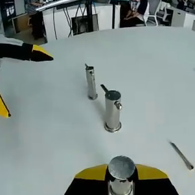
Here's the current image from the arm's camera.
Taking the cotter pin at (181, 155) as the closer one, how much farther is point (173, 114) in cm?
About 6 cm
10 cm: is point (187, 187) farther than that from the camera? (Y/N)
Y
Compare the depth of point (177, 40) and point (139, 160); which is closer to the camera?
Point (139, 160)
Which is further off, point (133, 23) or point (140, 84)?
Point (133, 23)
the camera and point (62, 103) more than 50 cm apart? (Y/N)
N
